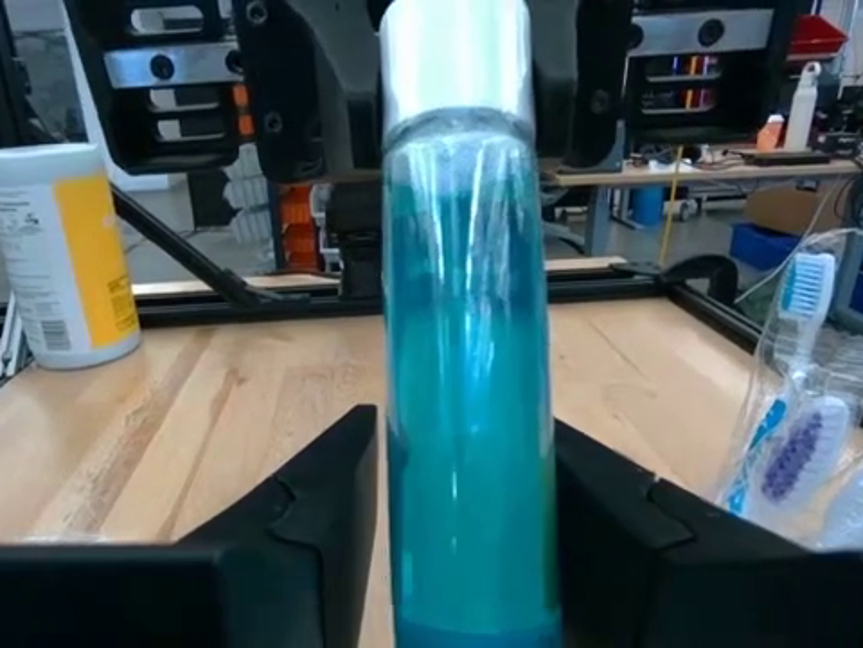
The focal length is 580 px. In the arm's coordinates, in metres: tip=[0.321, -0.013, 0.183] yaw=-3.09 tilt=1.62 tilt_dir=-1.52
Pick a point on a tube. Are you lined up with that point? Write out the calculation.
Tube: pixel (468, 342)
Going straight down, the gripper lands at: (441, 425)
Gap right in the image ~ 0.002 m
Gap up in the image ~ -0.025 m (measured parallel to the ground, though from here the point appears above the landing spot)
Image right, in the arm's axes = (cos(yaw), sin(yaw)) = (cos(-3.09), sin(-3.09)) = (-0.999, -0.052)
Image up, in the arm's axes = (-sin(yaw), cos(yaw)) = (0.052, -0.999)
Move = gap right * image right + gap up * image up = 0.002 * (-0.999, -0.052) + (-0.025) * (0.052, -0.999) = (-0.003, 0.025) m
Goal = tip + move = (0.321, -0.013) + (-0.003, 0.025) = (0.318, 0.012) m
Length of the move = sqrt((-0.003)**2 + 0.025**2) = 0.025 m
Lined up (within 0.02 m)? 0.025 >= 0.02, so no
